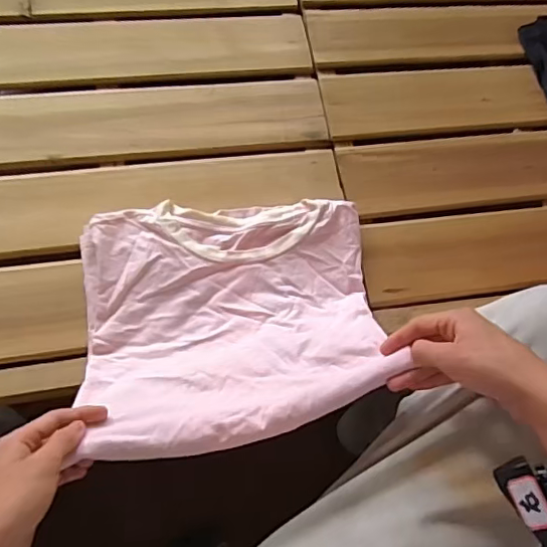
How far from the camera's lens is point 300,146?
0.86m

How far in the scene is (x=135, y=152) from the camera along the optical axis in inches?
32.85

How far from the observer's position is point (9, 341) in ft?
2.37

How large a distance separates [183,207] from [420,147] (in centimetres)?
37.0

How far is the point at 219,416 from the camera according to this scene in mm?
557

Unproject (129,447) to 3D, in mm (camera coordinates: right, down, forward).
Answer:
(-132, 160, 538)

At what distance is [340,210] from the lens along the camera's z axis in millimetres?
759

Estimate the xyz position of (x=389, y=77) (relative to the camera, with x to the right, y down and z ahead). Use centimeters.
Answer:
(19.9, -33.5, 93.4)

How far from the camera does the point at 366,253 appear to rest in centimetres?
77.5

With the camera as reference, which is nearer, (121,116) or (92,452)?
(92,452)

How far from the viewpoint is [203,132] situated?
863 millimetres

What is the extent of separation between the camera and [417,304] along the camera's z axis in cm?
74.9

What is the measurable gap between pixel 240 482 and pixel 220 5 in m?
0.94

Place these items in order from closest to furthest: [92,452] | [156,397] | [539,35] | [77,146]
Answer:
[92,452] < [156,397] < [77,146] < [539,35]

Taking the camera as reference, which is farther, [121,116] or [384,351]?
[121,116]

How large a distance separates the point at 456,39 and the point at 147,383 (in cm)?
77.5

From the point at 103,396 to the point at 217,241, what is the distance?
240mm

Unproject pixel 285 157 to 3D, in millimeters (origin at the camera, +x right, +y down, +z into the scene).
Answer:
(18, -177, 849)

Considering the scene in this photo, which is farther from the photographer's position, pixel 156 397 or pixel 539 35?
pixel 539 35

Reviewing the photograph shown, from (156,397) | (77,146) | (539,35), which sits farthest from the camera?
(539,35)

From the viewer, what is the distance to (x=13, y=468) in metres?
0.49

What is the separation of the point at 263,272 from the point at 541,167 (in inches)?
18.65

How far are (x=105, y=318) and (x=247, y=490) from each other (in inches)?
25.53
